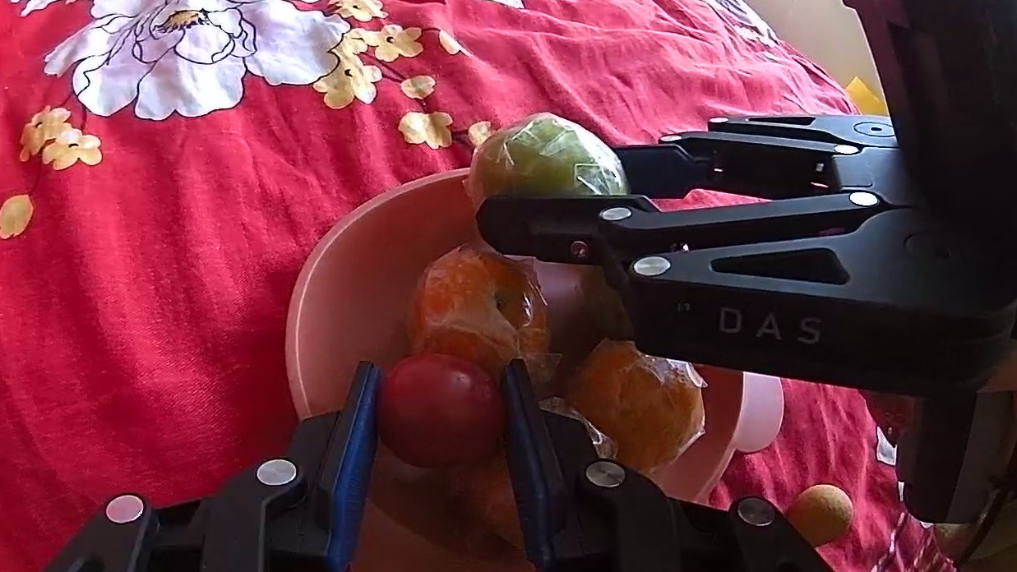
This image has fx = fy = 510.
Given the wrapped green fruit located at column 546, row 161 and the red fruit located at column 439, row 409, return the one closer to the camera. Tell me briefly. That's the red fruit.
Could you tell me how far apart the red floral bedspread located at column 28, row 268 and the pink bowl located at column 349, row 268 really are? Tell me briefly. About 105 millimeters, straight-line.
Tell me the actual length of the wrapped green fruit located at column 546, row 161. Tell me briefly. 44 millimeters.
